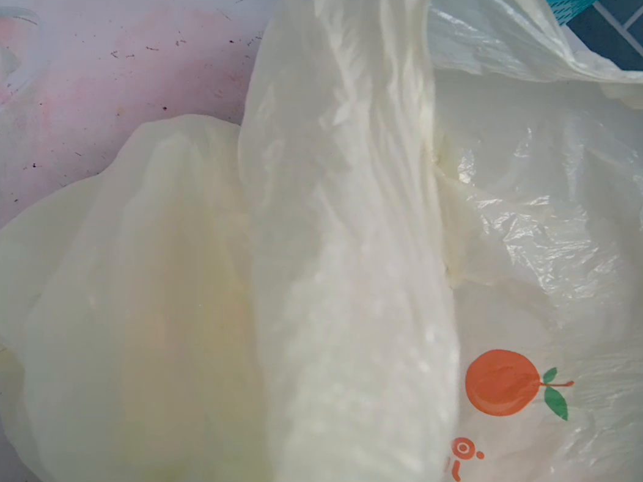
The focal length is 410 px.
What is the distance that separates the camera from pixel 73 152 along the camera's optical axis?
281 mm

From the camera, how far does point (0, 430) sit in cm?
20.8

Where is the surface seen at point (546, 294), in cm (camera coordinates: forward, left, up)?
(24.2, -12.5, -2.9)

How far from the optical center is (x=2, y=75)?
286 mm

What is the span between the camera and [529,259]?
0.787ft

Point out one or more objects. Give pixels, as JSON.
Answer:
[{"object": "plastic bag", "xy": [349, 237]}]

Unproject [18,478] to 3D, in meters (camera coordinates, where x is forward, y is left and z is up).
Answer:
(0.203, 0.161, -0.117)

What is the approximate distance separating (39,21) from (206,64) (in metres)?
0.132

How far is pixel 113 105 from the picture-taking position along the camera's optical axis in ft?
0.999

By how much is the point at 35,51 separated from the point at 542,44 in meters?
0.344

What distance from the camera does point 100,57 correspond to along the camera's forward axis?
318mm

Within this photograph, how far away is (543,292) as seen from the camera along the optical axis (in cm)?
24.2

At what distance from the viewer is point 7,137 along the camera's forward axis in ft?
0.886
